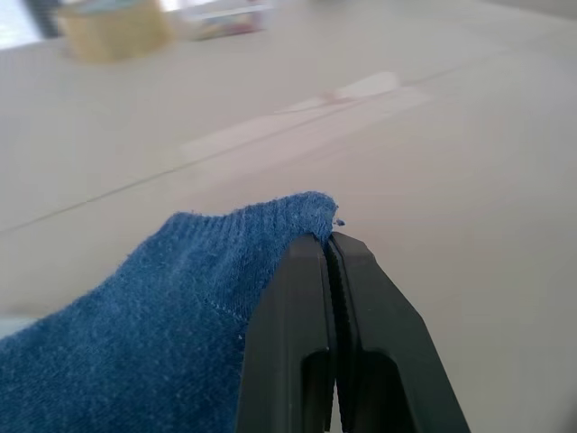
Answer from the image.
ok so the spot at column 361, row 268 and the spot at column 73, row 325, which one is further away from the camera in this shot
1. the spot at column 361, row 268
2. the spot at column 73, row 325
2.
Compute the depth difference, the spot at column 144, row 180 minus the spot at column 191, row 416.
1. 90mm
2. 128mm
2.
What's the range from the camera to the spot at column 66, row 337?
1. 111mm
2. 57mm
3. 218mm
1.
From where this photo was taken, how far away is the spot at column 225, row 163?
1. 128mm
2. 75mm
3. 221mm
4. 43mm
3.
